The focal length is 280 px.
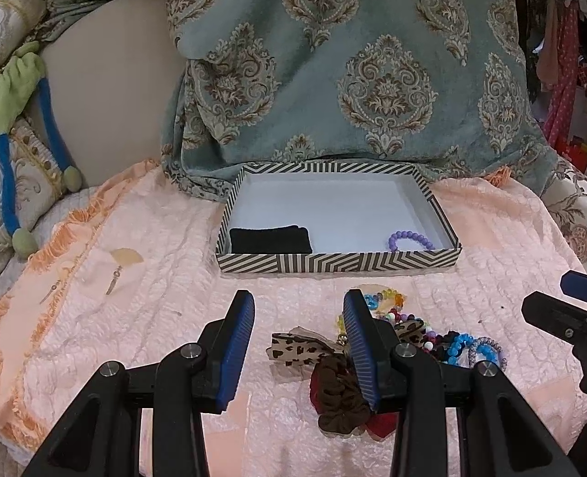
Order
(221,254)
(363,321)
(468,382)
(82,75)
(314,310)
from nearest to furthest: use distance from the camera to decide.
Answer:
1. (468,382)
2. (363,321)
3. (314,310)
4. (221,254)
5. (82,75)

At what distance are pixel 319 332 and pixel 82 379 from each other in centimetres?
28.0

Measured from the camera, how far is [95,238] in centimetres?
41.3

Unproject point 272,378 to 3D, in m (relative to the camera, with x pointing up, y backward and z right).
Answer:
(-0.137, -0.249, -0.021)

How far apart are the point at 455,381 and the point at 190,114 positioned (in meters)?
0.570

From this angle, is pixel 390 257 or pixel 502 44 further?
pixel 502 44

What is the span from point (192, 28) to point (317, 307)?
511 millimetres

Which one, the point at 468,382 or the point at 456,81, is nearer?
the point at 468,382

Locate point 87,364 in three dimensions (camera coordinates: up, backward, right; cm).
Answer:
(-14.7, -23.4, -23.7)

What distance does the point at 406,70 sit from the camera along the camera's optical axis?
0.464 metres

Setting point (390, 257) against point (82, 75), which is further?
point (82, 75)

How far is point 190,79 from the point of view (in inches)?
18.04

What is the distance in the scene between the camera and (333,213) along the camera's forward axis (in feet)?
1.466

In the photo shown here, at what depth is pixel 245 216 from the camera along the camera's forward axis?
441 millimetres

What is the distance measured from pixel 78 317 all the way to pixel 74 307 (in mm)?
25

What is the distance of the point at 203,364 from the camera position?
7.3 centimetres

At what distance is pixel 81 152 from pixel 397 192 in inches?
32.56

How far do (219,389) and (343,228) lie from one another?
0.371m

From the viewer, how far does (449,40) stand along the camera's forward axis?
1.277 feet

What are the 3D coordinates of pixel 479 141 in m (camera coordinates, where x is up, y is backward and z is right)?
(0.215, -0.504, 0.419)

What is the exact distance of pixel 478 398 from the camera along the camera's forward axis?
0.176ft

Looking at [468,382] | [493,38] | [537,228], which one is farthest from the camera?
[493,38]

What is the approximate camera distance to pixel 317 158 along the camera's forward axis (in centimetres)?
53.6
